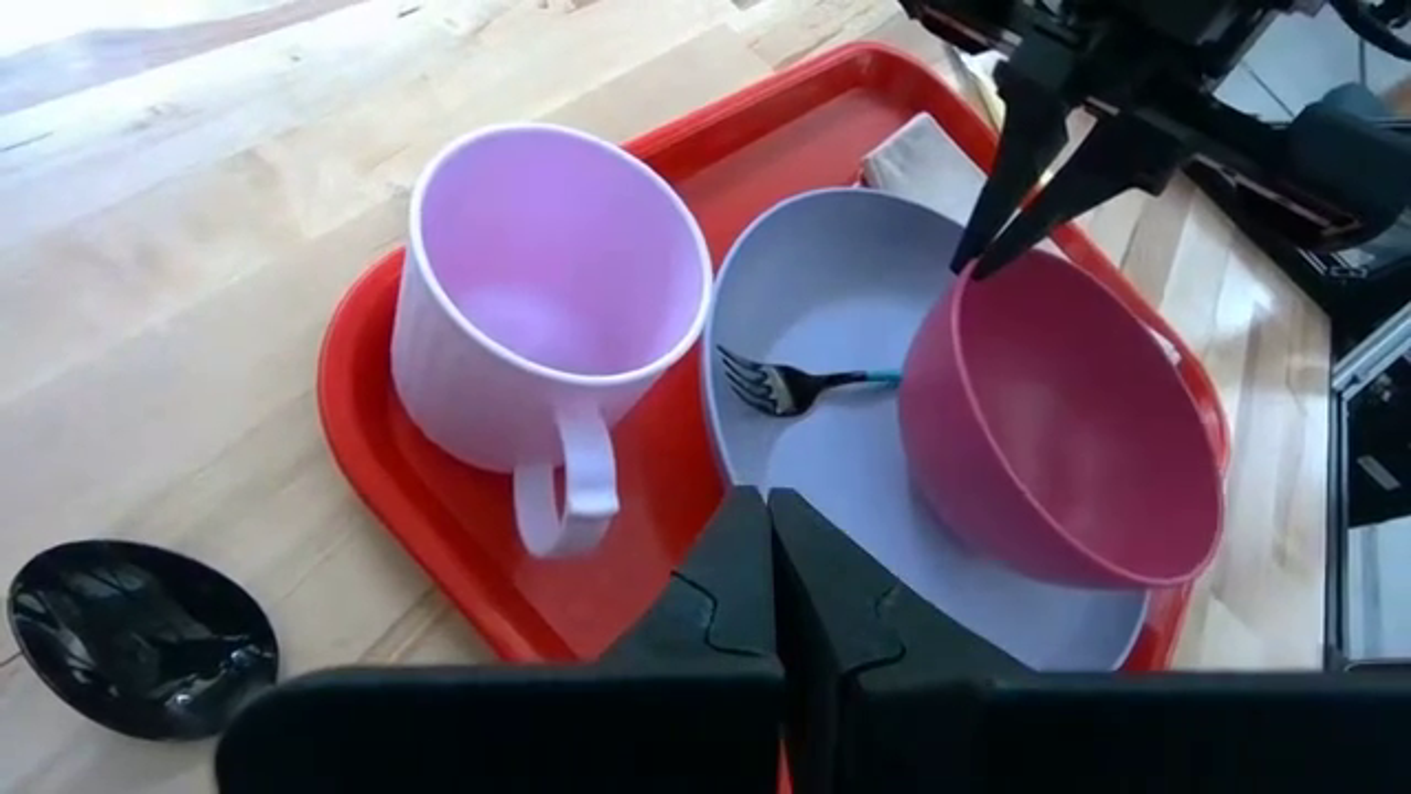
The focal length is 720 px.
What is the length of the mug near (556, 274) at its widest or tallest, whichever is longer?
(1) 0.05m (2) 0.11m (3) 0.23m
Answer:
(2)
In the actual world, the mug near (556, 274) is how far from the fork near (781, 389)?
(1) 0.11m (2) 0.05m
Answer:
(1)
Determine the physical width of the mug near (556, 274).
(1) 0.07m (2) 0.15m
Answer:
(1)
